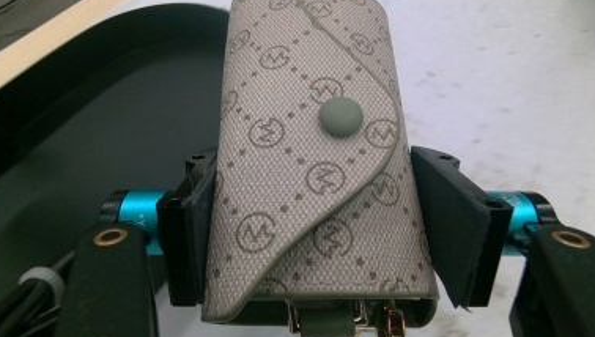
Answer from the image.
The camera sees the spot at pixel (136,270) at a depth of 6 cm.
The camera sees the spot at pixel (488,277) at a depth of 7 cm.
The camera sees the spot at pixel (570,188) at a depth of 18 cm.
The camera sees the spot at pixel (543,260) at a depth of 6 cm.
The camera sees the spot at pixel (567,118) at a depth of 21 cm.
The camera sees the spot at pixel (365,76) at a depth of 8 cm.
